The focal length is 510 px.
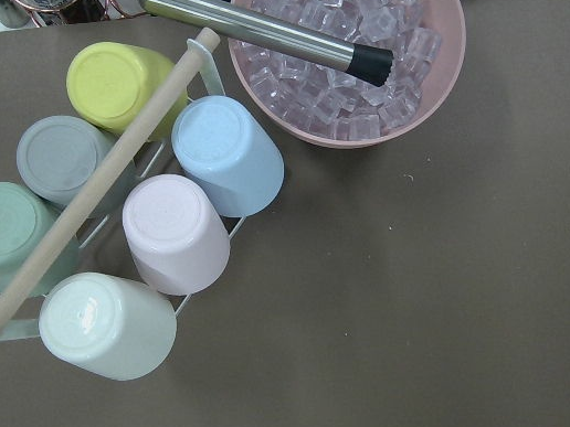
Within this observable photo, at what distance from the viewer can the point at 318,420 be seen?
18.47 inches

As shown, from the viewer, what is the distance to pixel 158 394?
1.546 feet

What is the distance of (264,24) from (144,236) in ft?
0.629

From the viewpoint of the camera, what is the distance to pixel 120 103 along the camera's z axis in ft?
1.148

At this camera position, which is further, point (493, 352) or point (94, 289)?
point (493, 352)

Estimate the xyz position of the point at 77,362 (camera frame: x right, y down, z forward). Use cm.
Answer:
(-12.8, 9.3, 32.0)

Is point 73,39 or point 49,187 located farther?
point 73,39

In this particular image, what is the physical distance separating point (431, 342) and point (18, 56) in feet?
1.614

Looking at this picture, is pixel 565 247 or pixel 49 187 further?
pixel 565 247

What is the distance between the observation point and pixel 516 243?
498mm

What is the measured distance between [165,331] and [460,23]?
13.66 inches

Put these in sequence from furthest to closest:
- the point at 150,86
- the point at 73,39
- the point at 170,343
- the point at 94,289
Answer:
the point at 73,39 → the point at 170,343 → the point at 150,86 → the point at 94,289

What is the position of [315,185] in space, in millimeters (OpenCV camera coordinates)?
(30, -27, 504)

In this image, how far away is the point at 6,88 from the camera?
0.515 meters

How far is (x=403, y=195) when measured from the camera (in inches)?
19.84

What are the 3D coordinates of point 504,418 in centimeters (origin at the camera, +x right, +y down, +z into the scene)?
(20.6, 19.3, 47.1)

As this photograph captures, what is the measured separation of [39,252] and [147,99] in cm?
12.1

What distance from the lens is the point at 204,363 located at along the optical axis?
0.476 metres

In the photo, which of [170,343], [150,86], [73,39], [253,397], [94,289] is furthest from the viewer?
[73,39]

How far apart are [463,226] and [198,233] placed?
11.20 inches

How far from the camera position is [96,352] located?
1.040 feet

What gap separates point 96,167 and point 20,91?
0.235 metres

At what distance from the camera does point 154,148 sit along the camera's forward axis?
50.3 cm
